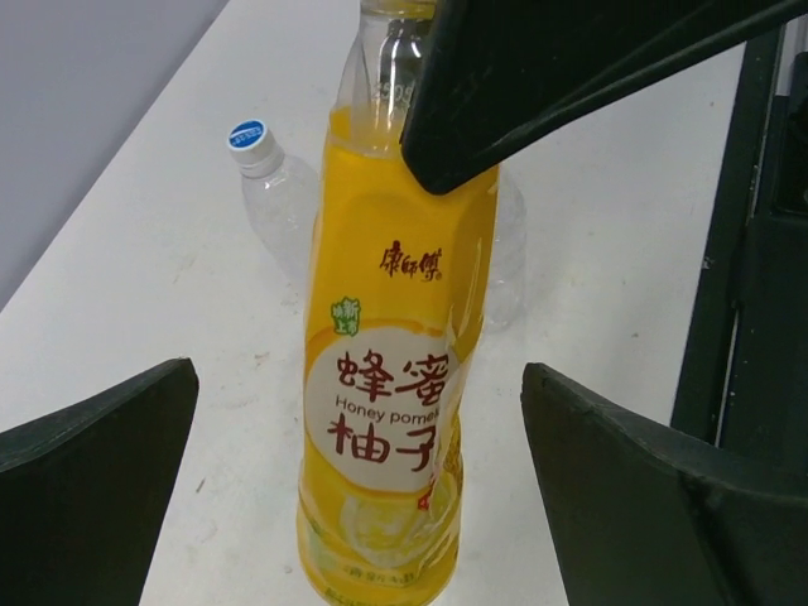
Question: If the gripper visits the cap at column 258, row 154 and then comes home, is the homeward part of the trip rightward as seen from the wrist camera?
Answer: yes

Question: Would moving the yellow bottle at column 403, row 240 rightward in the camera view bring it horizontally closer to the cap at column 258, row 154?
Answer: no

